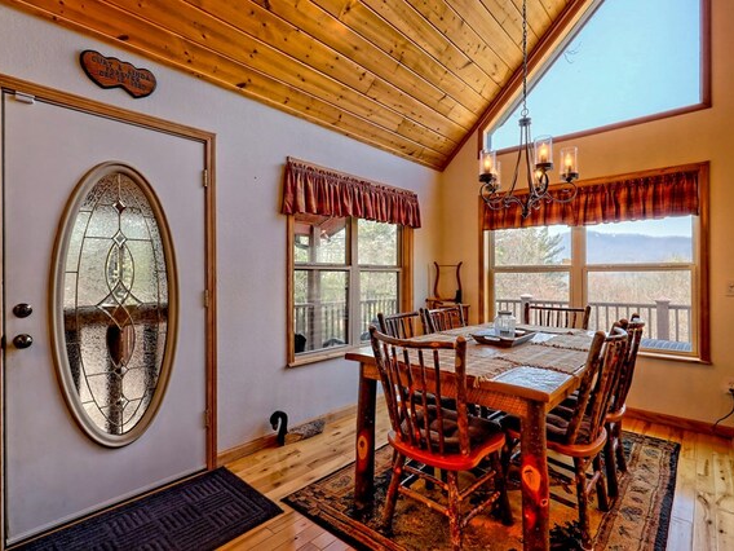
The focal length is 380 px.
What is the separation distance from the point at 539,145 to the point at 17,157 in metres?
2.65

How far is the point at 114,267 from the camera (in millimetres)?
2160

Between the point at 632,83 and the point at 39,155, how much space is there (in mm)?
4369

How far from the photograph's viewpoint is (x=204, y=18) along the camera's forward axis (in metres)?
2.22

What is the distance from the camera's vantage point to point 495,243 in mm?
4307

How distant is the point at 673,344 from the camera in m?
3.28

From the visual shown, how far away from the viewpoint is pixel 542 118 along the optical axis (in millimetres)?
3840

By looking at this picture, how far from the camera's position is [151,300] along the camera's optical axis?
2.30m

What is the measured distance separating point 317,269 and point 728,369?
3.38 meters

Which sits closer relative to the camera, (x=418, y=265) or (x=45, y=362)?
(x=45, y=362)

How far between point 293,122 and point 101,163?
4.63 feet

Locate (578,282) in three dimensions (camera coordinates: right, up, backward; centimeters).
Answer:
(208, -7, -368)

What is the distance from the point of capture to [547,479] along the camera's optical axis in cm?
151

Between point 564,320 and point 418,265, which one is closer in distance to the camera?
point 564,320

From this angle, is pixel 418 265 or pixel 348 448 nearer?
pixel 348 448

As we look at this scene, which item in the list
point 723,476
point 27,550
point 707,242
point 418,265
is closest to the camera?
point 27,550

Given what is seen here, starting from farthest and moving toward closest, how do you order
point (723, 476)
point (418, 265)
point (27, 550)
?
point (418, 265) > point (723, 476) > point (27, 550)

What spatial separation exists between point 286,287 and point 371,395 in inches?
49.1

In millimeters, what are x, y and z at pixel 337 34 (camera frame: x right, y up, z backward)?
(-200, 1688, -2670)

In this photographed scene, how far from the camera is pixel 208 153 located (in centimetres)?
251

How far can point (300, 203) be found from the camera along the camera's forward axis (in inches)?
117

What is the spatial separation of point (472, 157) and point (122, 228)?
352 cm

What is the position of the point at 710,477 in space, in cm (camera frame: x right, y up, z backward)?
(212, -125, -229)
